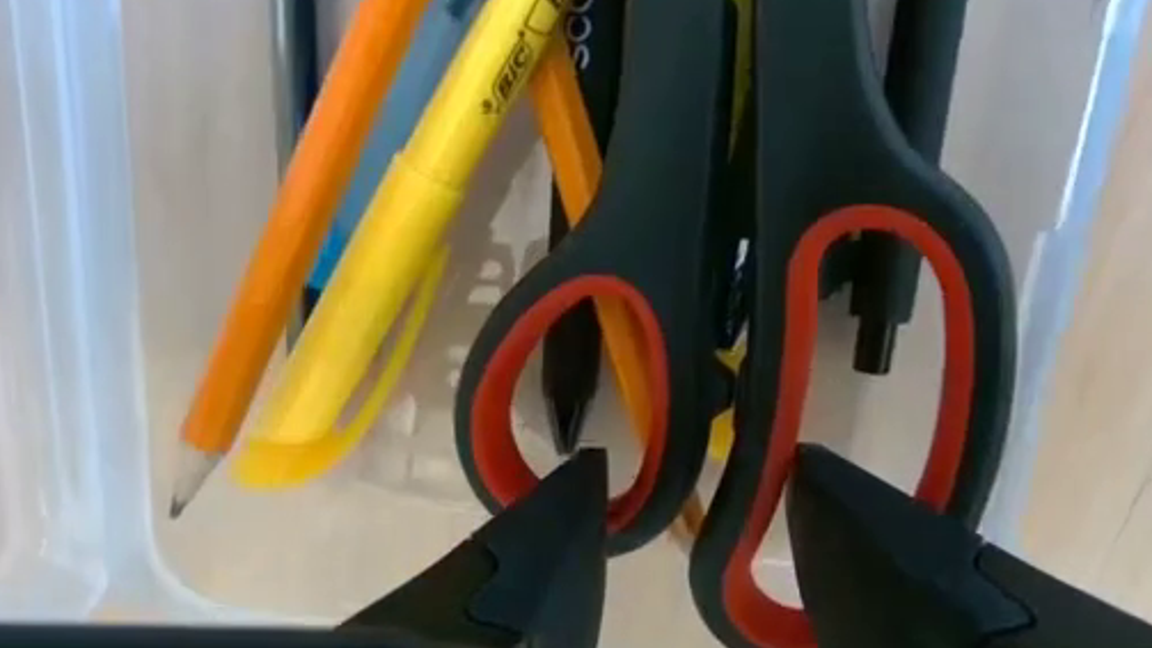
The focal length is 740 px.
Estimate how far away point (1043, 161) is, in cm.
11.2
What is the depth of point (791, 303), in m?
0.09
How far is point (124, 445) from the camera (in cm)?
13.1
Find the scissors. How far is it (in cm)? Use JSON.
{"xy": [843, 179], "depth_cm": 8.7}
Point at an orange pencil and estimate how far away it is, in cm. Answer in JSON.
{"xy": [255, 337], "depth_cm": 10.2}
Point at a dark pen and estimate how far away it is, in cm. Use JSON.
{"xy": [594, 19], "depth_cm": 9.9}
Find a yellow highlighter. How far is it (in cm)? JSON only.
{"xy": [301, 443], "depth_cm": 10.8}
